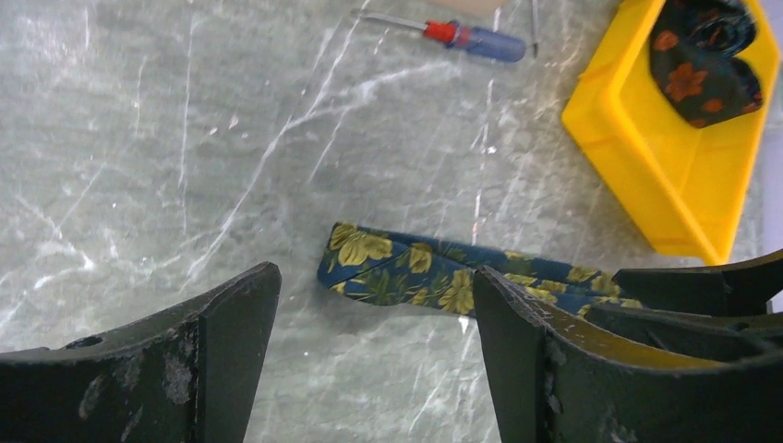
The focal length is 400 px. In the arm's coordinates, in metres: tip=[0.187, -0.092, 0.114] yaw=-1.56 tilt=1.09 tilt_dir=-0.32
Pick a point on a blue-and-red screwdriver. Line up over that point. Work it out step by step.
Blue-and-red screwdriver: pixel (482, 41)
Going straight down, the gripper lands at: (284, 267)
Gap right in the picture ≈ 0.146 m
Gap up in the picture ≈ 0.181 m
Picture right, in the arm's axes = (cos(yaw), sin(yaw)) = (cos(-1.56), sin(-1.56)) = (0.011, -1.000)
Picture up, in the arm's axes = (-sin(yaw), cos(yaw)) = (1.000, 0.011)
Move = gap right × picture right + gap up × picture up = 0.146 × (0.011, -1.000) + 0.181 × (1.000, 0.011) = (0.183, -0.144) m
Goal = tip + move = (0.187, -0.092) + (0.183, -0.144) = (0.370, -0.236) m
Distance to move = √(0.183² + (-0.144)²) = 0.233 m
Lined up to begin with (within 0.02 m)? 0.233 ≥ 0.02, so no
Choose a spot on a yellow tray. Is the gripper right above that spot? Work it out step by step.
Yellow tray: pixel (634, 133)
Going straight down, the gripper lands at: (284, 267)
Gap right in the picture ≈ 0.275 m
Gap up in the picture ≈ 0.116 m
Picture right, in the arm's axes = (cos(yaw), sin(yaw)) = (cos(-1.56), sin(-1.56)) = (0.011, -1.000)
Picture up, in the arm's axes = (-sin(yaw), cos(yaw)) = (1.000, 0.011)
Move = gap right × picture right + gap up × picture up = 0.275 × (0.011, -1.000) + 0.116 × (1.000, 0.011) = (0.119, -0.274) m
Goal = tip + move = (0.187, -0.092) + (0.119, -0.274) = (0.306, -0.366) m
Distance to move = √(0.119² + (-0.274)²) = 0.299 m
Lined up (within 0.02 m)? 0.299 ≥ 0.02, so no
